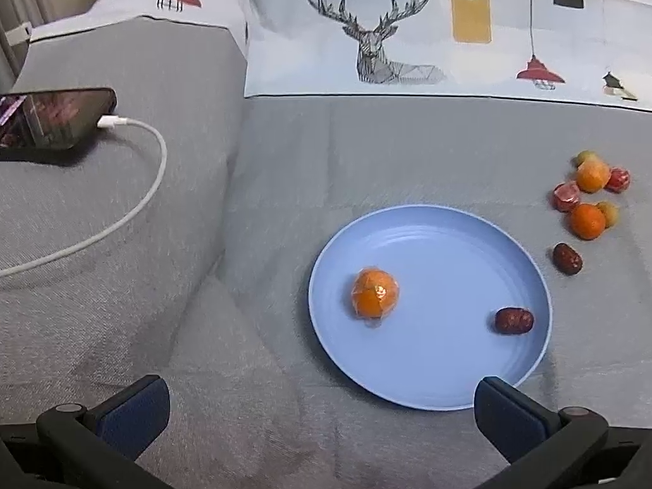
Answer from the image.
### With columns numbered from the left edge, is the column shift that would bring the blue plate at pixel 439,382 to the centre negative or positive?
negative

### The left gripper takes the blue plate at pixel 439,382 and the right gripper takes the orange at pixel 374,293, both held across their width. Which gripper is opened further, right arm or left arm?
left arm

